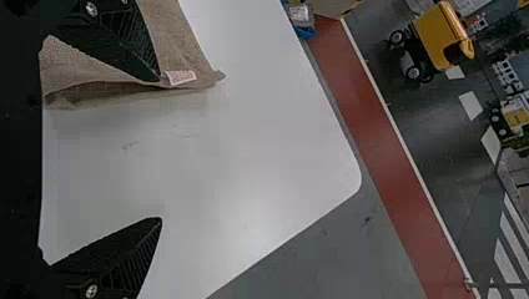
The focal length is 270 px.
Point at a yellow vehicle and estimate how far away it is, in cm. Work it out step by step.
Position in the image: (436, 42)
Opposite edges: (417, 19), (444, 70)
Apparent size = sqrt((444 - 417)^2 + (70 - 19)^2) = 58 px
Real size ≈ 72.3 cm
Depth = focal length * real size / apparent size = 270 * 72.3 / 58 = 336.6 cm
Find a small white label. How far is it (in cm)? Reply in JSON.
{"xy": [181, 77], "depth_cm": 25.8}
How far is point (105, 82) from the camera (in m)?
0.225
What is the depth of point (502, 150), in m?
5.959
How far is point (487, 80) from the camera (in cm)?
864.4
